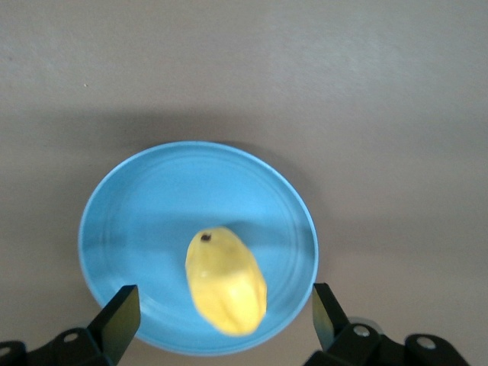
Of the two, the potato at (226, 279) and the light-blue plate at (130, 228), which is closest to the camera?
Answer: The potato
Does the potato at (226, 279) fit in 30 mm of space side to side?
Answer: No
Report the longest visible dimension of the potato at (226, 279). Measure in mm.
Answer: Around 86 mm
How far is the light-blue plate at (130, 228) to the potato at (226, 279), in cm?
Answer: Around 10.1 cm
